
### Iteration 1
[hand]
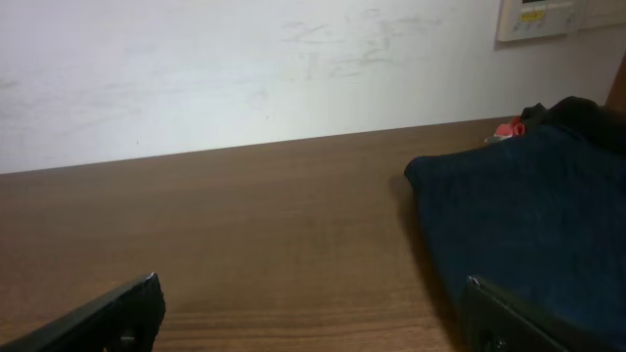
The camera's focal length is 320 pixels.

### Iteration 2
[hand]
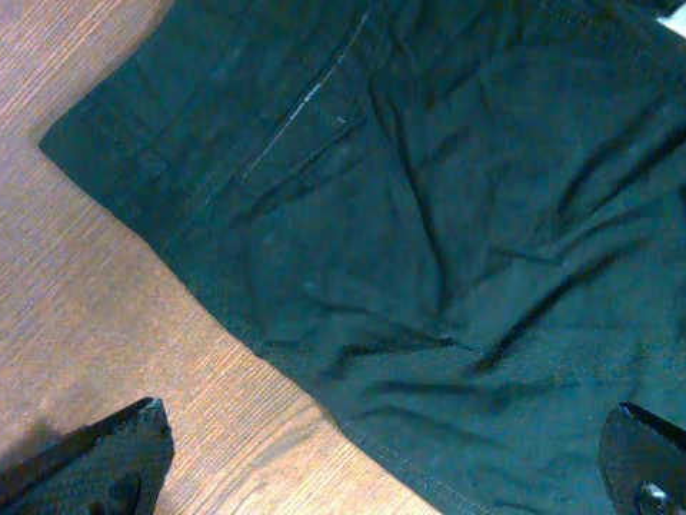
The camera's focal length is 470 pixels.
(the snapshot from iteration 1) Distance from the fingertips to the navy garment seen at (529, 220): 0.35m.
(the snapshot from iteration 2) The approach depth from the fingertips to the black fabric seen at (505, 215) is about 0.21m.
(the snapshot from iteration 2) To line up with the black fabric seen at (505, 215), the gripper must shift right.
